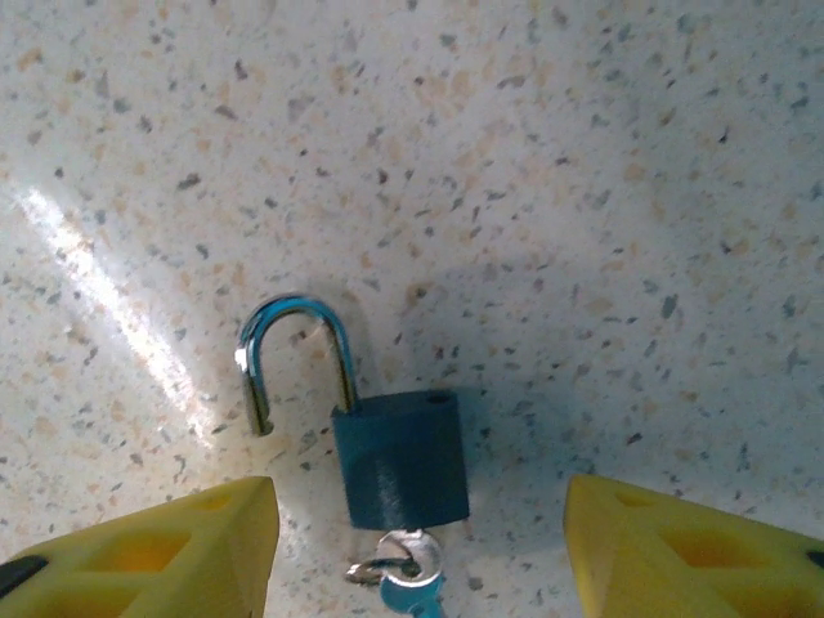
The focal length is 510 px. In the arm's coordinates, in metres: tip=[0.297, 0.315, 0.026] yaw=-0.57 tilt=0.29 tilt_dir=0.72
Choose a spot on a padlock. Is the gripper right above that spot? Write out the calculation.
Padlock: pixel (402, 470)
Where the gripper would land: (420, 494)
Error right in the image ≈ -0.003 m
Error up in the image ≈ 0.005 m
Image right, in the arm's axes = (cos(yaw), sin(yaw)) = (cos(-0.57), sin(-0.57)) = (0.842, -0.540)
Image up, in the arm's axes = (-sin(yaw), cos(yaw)) = (0.540, 0.842)
Move = error right · image right + error up · image up = -0.003 · (0.842, -0.540) + 0.005 · (0.540, 0.842) = (0.000, 0.006) m
New position = tip + move = (0.297, 0.315) + (0.000, 0.006) = (0.297, 0.321) m
Distance to move = √(0.000² + 0.006²) = 0.006 m
Lined up (within 0.02 m)? 0.006 < 0.02, so yes
